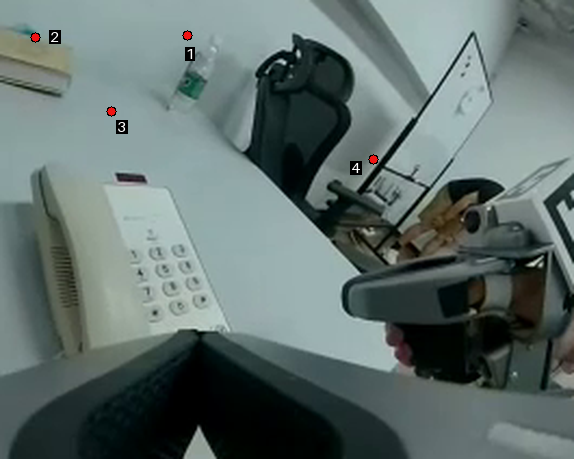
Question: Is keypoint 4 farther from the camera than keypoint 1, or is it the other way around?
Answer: keypoint 4

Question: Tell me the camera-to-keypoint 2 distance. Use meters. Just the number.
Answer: 0.528

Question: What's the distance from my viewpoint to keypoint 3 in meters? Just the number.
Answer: 0.591

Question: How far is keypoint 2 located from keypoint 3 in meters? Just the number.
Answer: 0.289

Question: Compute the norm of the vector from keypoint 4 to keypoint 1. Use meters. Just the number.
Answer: 2.153

